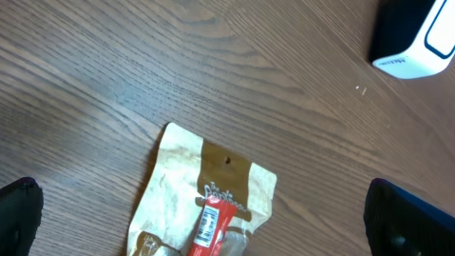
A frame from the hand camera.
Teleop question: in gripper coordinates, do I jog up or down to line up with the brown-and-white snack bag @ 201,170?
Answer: down
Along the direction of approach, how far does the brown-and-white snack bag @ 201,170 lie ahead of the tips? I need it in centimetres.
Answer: approximately 15.6 centimetres
